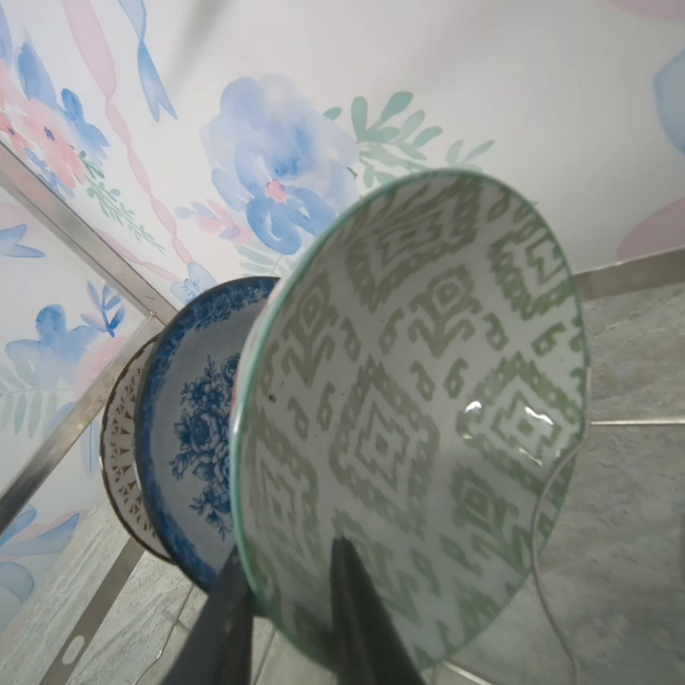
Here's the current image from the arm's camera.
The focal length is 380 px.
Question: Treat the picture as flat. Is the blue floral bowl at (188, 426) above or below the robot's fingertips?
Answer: Above.

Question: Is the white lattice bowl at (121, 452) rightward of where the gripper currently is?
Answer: No.

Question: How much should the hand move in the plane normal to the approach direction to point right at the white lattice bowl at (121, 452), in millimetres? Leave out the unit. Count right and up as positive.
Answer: -78, -27

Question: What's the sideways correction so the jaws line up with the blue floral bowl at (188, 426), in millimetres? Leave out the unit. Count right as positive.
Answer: -46

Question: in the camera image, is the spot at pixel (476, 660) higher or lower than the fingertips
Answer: Lower.

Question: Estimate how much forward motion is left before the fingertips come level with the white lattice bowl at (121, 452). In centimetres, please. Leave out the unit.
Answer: 6.7

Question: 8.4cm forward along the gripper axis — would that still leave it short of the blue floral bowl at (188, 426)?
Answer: No.

